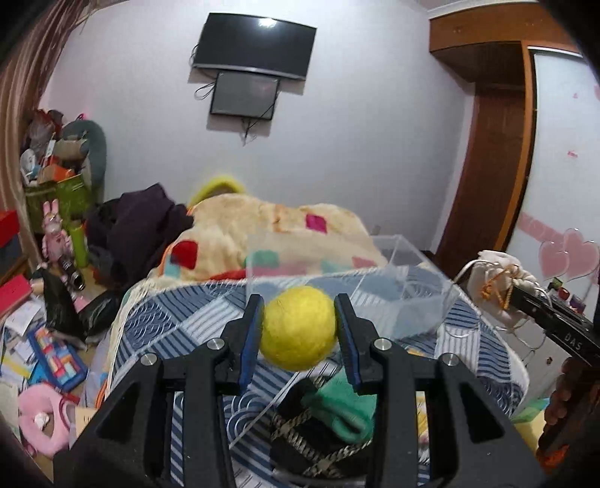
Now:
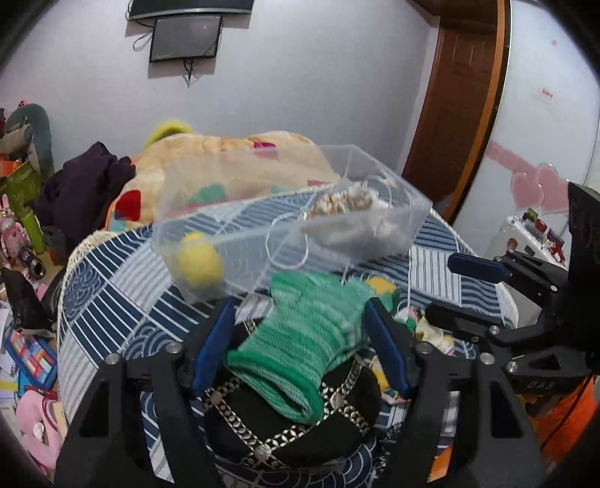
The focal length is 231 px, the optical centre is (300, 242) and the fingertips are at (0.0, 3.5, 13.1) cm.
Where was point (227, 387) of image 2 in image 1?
[298, 420]
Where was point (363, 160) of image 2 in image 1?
[407, 250]
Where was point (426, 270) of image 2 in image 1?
[451, 345]
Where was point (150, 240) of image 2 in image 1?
[221, 297]
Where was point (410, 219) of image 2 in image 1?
[442, 302]
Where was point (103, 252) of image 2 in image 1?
[173, 298]
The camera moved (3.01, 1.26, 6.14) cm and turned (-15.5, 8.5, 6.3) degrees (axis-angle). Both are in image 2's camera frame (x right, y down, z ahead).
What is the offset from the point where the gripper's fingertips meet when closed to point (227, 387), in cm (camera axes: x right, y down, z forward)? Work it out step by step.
In image 1: (298, 420)
Lens distortion: too large to triangulate
Depth by eye ≈ 11.4 cm
Right of the camera ≈ -4.4 cm
Down from the camera ≈ 8.7 cm
Offset = (right, down, depth) − fingertips = (-4.4, 8.7, 11.4) − (0.0, 3.5, 13.1) = (-4.4, 5.2, -1.7) cm
If I closed now, would that point be between the fingertips? no
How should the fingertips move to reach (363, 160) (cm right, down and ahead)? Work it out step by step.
In image 1: (407, 250)
Lens distortion: too large to triangulate
Depth by eye ≈ 30.3 cm
Right of the camera ≈ 8.9 cm
Down from the camera ≈ -11.6 cm
Offset = (right, down, depth) − fingertips = (8.9, -11.6, 30.3) − (0.0, 3.5, 13.1) = (8.9, -15.1, 17.2) cm
If I closed now, would that point be between the fingertips? no
